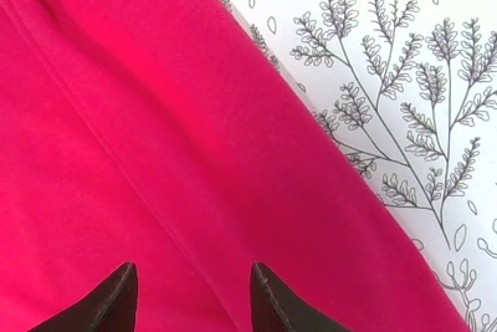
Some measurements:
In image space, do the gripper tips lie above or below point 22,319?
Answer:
above
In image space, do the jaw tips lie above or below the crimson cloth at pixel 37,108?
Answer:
below
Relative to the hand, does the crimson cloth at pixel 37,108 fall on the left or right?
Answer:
left
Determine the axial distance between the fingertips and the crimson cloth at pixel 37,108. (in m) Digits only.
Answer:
0.111
